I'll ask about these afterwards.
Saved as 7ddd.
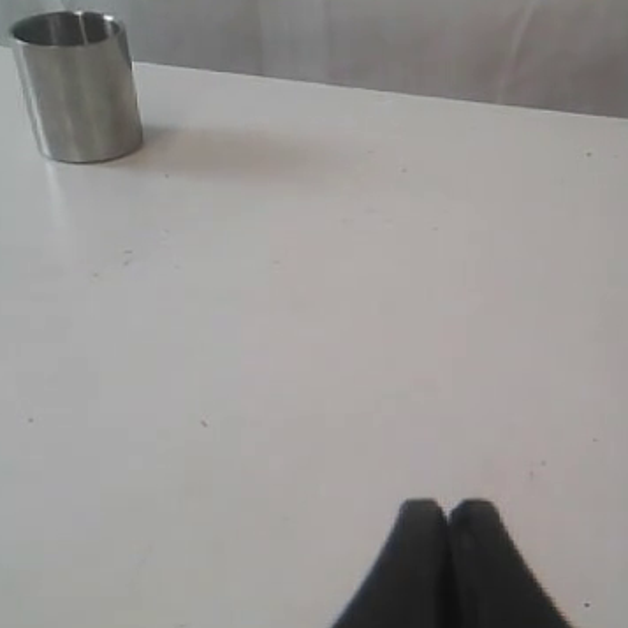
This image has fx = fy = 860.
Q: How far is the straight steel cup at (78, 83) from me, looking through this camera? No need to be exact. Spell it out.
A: Fifty-seven centimetres
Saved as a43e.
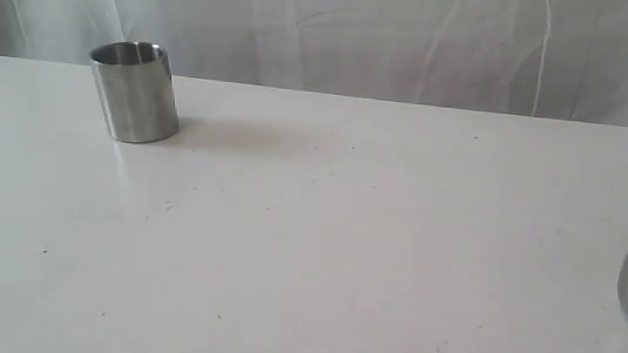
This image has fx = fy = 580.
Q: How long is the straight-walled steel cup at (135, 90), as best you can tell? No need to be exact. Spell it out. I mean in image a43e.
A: Eleven centimetres
